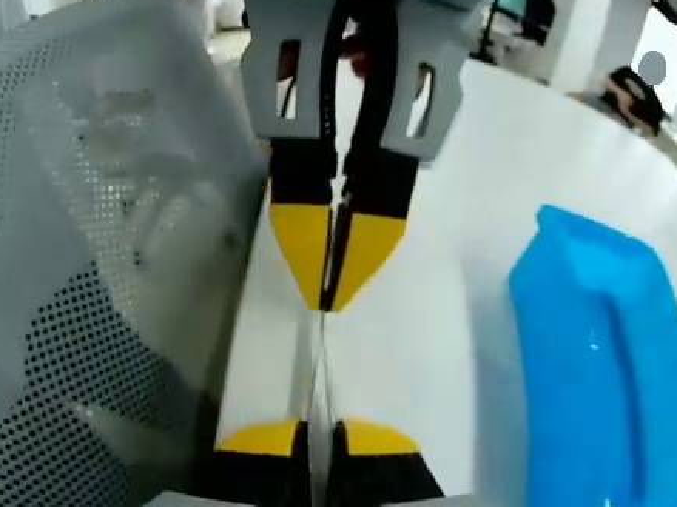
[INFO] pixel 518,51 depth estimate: 166 cm.
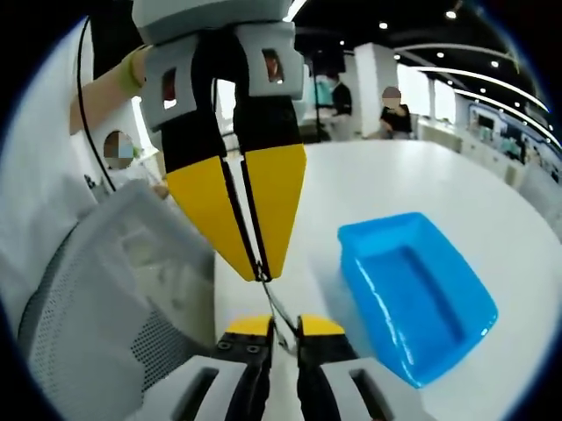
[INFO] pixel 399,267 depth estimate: 19 cm.
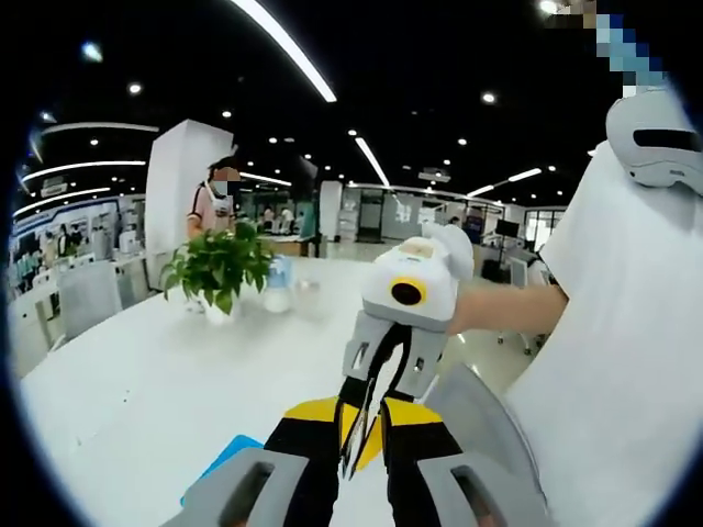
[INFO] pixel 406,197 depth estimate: 521 cm.
